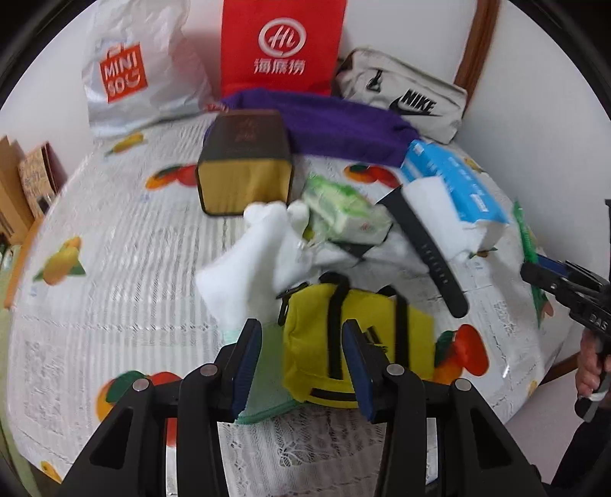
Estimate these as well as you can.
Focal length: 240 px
- I want to know how far the yellow pouch located at (308, 344) is from the surface at (469, 122).
- Around 87.2 centimetres
- Estimate the camera's range to the yellow pouch located at (308, 344).
- Around 12.0 centimetres
- Estimate depth: the surface at (328, 321).
- Around 13.1 centimetres
- What's the distance between the surface at (270, 152) and the surface at (328, 321)?
- Around 13.5 centimetres
- How far from the camera would you say the surface at (270, 152) is?
- Around 17.1 centimetres
- distance camera the surface at (454, 237)
- Around 18.5 centimetres
- Give me the range from the camera to the surface at (469, 122).
- Around 52.7 centimetres
